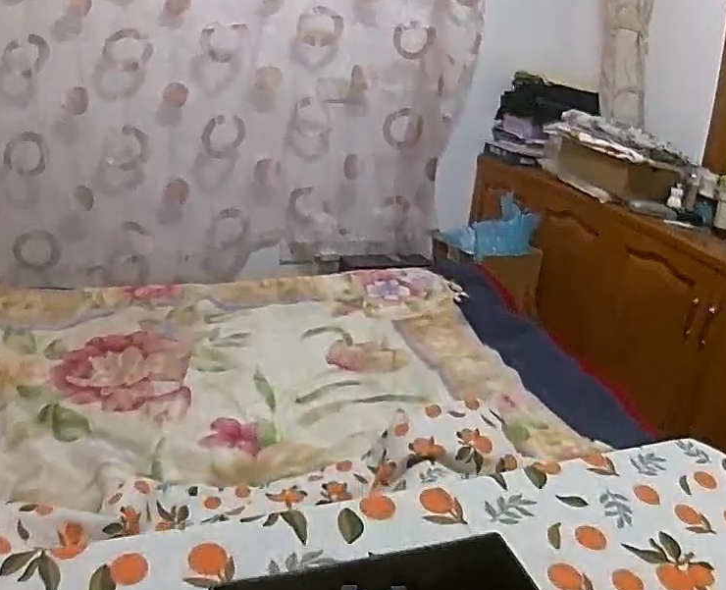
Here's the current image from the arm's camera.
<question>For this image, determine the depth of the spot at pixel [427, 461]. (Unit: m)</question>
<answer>0.691 m</answer>
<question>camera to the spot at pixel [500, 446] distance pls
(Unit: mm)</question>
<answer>721 mm</answer>
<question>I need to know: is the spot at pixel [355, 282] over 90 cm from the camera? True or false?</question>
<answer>true</answer>
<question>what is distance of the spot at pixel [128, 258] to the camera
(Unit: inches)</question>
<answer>76.5 in</answer>
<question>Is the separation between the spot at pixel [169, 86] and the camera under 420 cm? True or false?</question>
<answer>true</answer>
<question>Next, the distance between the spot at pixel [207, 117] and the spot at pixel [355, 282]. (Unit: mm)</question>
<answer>868 mm</answer>
